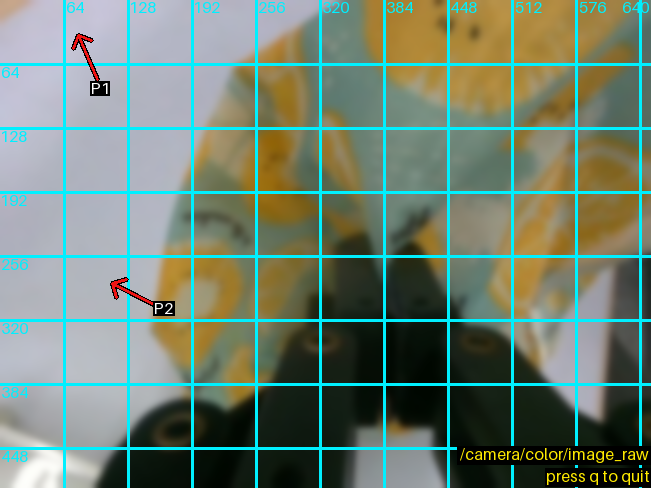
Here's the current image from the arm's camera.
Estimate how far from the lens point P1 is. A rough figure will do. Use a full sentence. The range from the camera to point P1 is 312 mm.
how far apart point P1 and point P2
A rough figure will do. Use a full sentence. The 3D distance between point P1 and point P2 comes to 186 mm.
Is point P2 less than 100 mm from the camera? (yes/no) No
